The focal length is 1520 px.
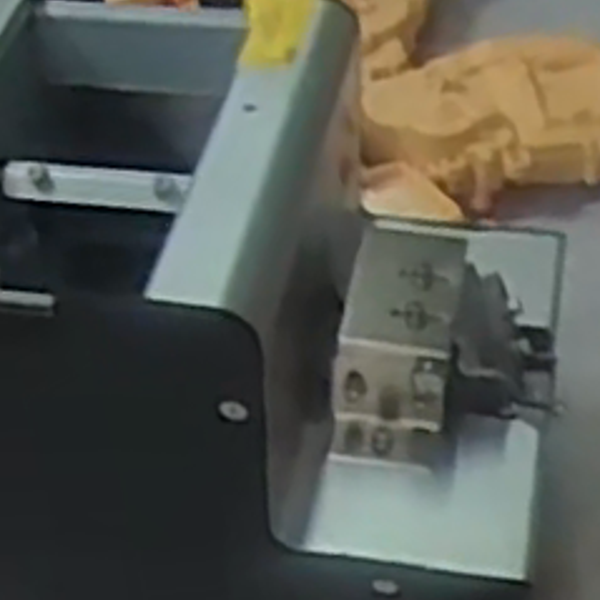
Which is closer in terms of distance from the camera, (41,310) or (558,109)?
(41,310)

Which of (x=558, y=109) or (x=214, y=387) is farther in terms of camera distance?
(x=558, y=109)

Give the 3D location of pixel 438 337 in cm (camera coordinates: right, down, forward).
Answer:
(3.1, 0.9, 34.6)

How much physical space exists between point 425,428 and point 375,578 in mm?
42

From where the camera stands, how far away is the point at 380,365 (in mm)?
345

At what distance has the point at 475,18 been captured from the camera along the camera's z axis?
0.664 m

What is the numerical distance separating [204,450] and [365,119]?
0.246 metres

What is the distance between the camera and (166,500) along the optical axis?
0.321m

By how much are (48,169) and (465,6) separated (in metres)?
0.355

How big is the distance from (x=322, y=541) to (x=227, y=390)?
0.050 m

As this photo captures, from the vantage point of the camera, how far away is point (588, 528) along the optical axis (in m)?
0.434

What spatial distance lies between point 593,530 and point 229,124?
17.3 centimetres

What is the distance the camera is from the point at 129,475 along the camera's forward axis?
1.056 feet

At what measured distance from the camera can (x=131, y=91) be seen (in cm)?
40.0

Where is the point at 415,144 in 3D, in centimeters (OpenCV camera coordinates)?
(3.9, -5.4, 53.3)

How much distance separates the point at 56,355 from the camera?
0.303 meters

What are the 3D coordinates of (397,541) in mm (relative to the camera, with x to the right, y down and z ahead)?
(21, 52, 327)

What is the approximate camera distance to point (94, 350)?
0.299 meters

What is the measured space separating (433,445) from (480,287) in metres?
0.044

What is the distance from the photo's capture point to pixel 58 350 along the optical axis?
0.989 feet
